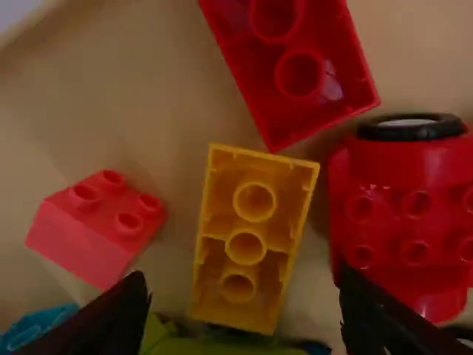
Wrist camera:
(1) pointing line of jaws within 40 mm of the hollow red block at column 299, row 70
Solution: no
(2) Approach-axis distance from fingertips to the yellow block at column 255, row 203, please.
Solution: The axial distance from the jaws to the yellow block at column 255, row 203 is 9 mm.
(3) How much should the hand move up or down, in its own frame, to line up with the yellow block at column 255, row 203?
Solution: The TCP, moving up or down in the end effector's frame to center on the yellow block at column 255, row 203, needs to go 26 mm up.
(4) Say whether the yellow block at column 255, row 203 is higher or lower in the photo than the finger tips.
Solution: The yellow block at column 255, row 203 is higher in the photo.
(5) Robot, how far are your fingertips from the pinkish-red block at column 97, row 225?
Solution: The pinkish-red block at column 97, row 225 is located 50 mm from the end effector's fingertips.
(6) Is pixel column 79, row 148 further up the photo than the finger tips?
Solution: Yes.
